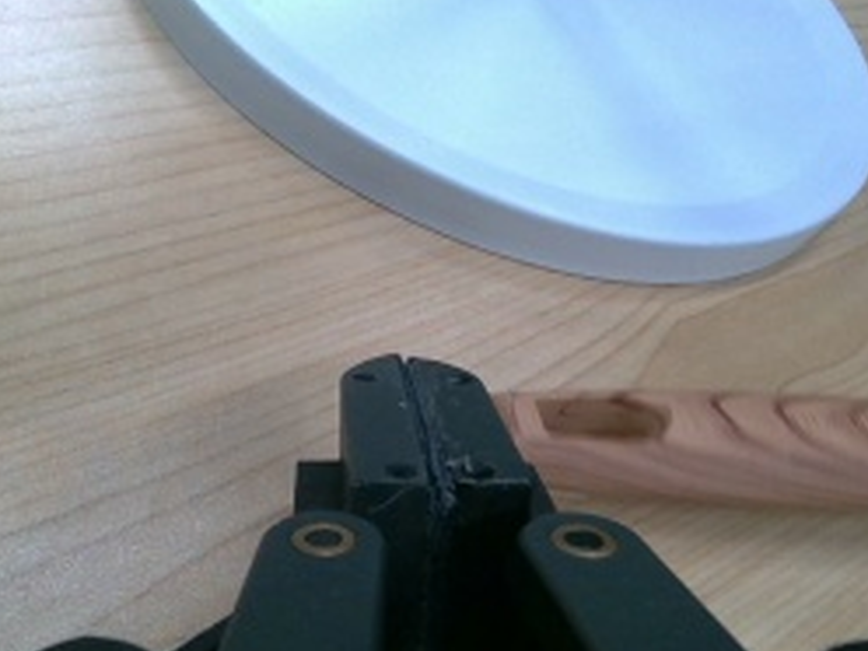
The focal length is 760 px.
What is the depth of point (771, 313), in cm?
16.5
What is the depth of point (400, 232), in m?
0.146
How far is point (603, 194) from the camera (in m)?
0.153
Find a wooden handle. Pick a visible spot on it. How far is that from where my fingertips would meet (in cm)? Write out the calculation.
Where the fingertips would meet: at (396, 423), depth ≈ 11.2 cm
Wooden handle: at (670, 446), depth ≈ 11.8 cm
Ahead = object depth − fingertip depth = 11.8 − 11.2 = 0.6 cm
Right of the fingertips ≈ 4.3 cm
Down from the fingertips ≈ 0.4 cm
Distance = √(ahead² + right² + down²) = √(0.6² + 4.3² + 0.4²) = 4.4 cm
